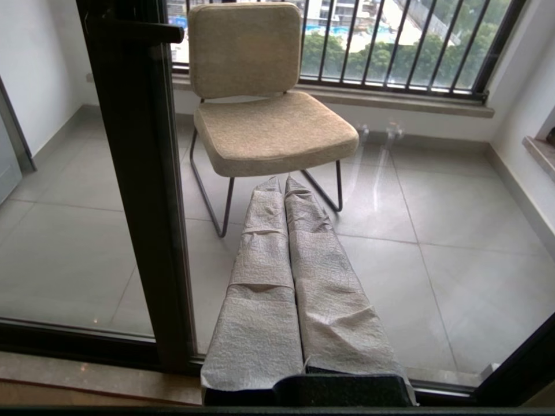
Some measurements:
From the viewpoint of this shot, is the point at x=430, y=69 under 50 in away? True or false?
false
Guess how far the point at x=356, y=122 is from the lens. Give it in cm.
About 210.3 cm from the camera.
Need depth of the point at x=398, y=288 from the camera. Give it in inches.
57.3 in.
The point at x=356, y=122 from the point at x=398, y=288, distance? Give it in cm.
The distance is about 100.7 cm.
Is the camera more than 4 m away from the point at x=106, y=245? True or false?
false
